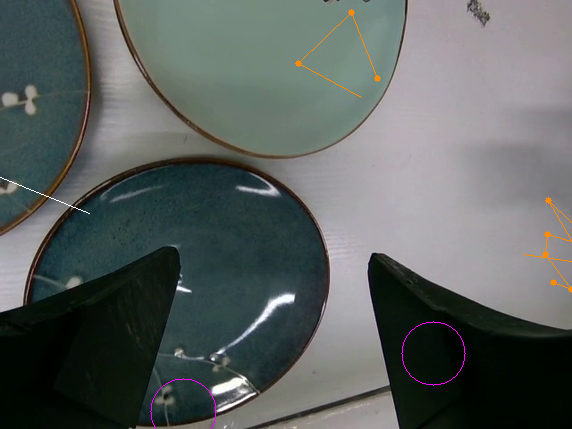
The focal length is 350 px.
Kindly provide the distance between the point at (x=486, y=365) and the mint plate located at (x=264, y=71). around 22.8 centimeters
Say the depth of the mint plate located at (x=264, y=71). around 24.3 centimeters
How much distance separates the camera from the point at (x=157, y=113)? around 23.2 centimeters
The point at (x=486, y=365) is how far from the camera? around 6.1 centimeters
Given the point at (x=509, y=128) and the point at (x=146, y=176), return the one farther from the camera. the point at (x=509, y=128)
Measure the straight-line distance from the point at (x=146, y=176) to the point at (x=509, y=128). around 35.3 centimeters
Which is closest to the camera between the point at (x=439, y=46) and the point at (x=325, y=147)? the point at (x=325, y=147)
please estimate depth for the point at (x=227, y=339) around 29.0 centimeters
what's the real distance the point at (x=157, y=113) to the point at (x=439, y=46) around 24.0 centimeters
